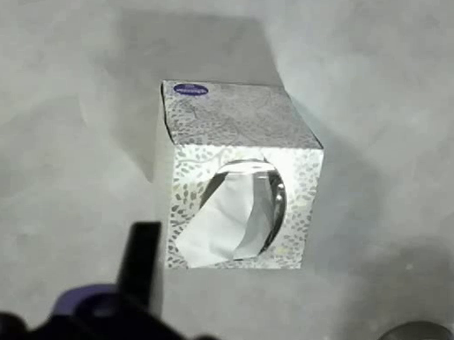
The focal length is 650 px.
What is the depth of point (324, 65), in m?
0.590
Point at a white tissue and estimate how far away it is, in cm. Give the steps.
Position in the image: (227, 231)
Edges: (201, 266), (267, 183)
Apparent span = sqrt((267 - 201)**2 + (266 - 183)**2) = 106 px
True span ~ 8.0 cm
Distance from the camera = focal length * true span / apparent span = 650 * 8.0 / 106 = 49.1 cm
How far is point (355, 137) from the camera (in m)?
0.632
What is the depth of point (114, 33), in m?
0.547
